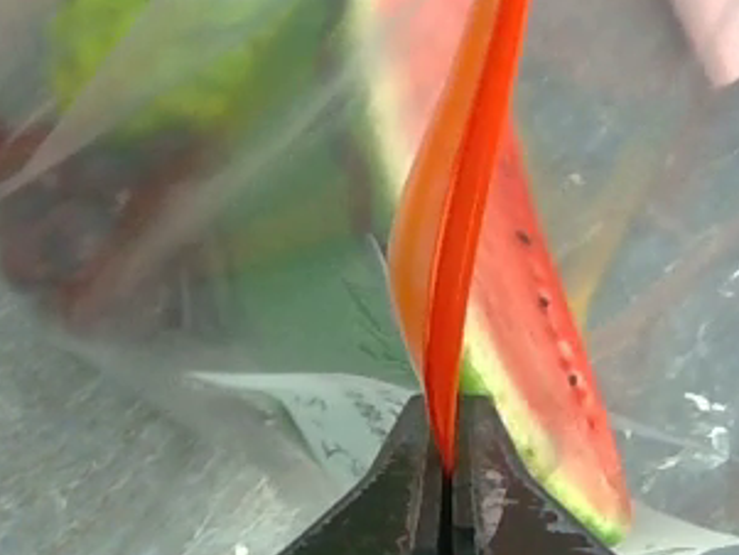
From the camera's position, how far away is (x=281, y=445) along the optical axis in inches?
13.76

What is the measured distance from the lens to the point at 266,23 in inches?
14.23

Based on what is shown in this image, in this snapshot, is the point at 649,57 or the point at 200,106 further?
the point at 649,57

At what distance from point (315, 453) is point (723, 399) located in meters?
0.202

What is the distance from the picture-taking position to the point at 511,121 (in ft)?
1.325

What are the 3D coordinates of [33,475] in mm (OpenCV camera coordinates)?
(-109, 64, 321)

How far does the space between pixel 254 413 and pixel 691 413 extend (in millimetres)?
203

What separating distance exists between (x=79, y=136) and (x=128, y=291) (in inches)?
2.18

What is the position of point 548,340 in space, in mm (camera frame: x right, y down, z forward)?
(40, 14, 210)

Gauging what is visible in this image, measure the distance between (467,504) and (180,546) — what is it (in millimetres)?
258

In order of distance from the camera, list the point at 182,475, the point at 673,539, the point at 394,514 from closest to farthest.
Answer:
the point at 394,514 → the point at 182,475 → the point at 673,539

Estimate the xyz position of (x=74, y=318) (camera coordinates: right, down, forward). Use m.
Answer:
(-0.098, 0.014, 0.331)

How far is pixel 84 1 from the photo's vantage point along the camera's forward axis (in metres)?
0.342

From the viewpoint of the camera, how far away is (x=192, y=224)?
33.7cm

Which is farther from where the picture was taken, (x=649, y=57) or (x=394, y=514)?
(x=649, y=57)

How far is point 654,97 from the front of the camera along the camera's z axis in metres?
0.433

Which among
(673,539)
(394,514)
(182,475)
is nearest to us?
(394,514)

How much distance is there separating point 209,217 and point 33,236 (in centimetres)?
5.8

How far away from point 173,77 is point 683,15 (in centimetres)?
23.5

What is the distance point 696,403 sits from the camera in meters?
0.425

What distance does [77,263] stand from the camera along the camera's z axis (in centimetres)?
33.3

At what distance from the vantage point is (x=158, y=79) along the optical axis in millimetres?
347
